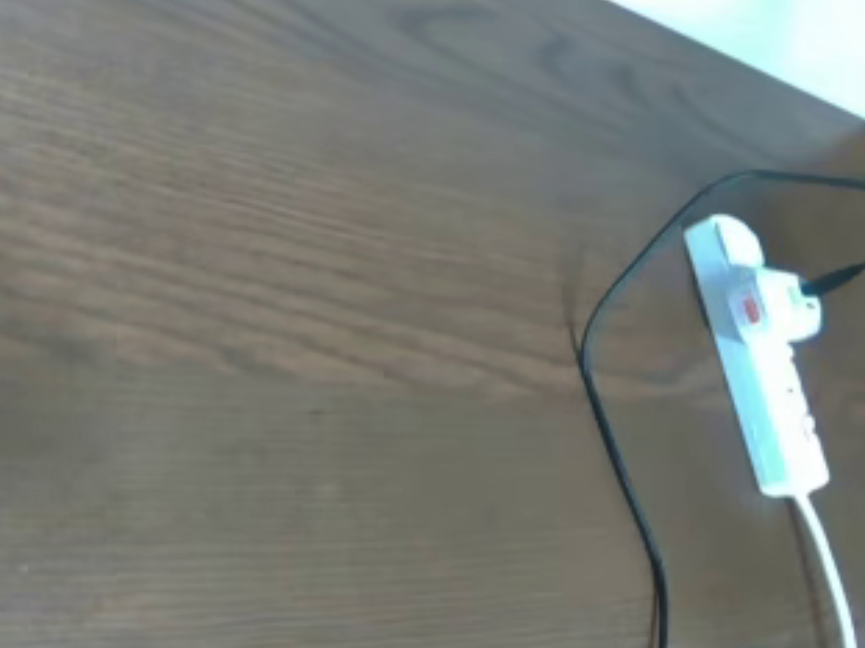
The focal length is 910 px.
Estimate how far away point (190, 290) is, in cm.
41.4
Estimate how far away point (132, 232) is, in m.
0.405
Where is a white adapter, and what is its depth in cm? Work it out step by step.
Position in the image: (760, 312)
Edge pixels: (735, 220), (818, 488)
Span in the image = √((818 − 735)² + (488 − 220)²) = 281 px
Actual span ≈ 20.1 cm
Distance from the camera = focal length × actual span / span in the image = 910 × 20.1 / 281 = 65.1 cm
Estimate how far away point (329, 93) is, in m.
0.510
